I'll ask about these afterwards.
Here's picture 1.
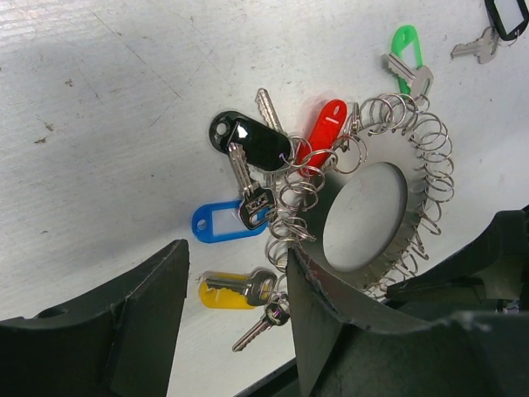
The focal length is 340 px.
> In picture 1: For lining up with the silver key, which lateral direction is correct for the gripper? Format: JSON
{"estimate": "right"}
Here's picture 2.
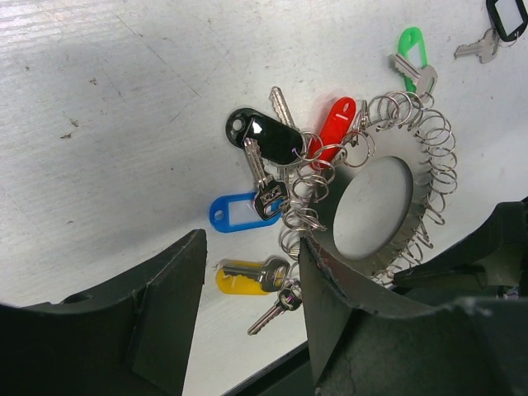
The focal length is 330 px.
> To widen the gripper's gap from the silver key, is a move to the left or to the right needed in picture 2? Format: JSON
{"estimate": "left"}
